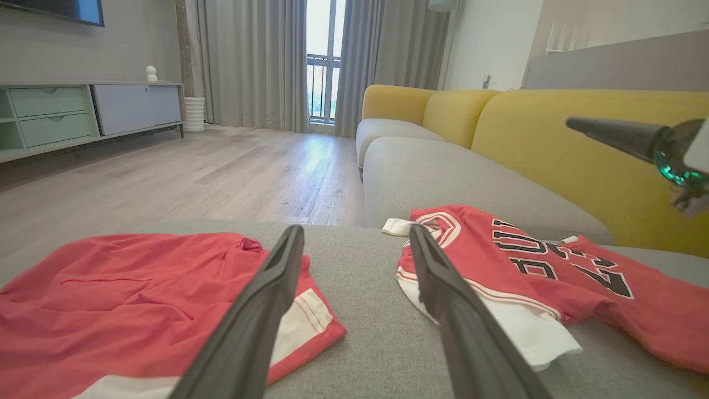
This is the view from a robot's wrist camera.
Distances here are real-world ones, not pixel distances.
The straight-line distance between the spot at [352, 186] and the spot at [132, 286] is 155 cm.
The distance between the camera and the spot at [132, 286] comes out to 24 cm.
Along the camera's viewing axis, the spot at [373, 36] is 314 cm out.
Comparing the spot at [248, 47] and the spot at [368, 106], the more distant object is the spot at [248, 47].
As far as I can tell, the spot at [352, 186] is 177 cm from the camera.
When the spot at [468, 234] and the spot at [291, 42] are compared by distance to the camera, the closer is the spot at [468, 234].
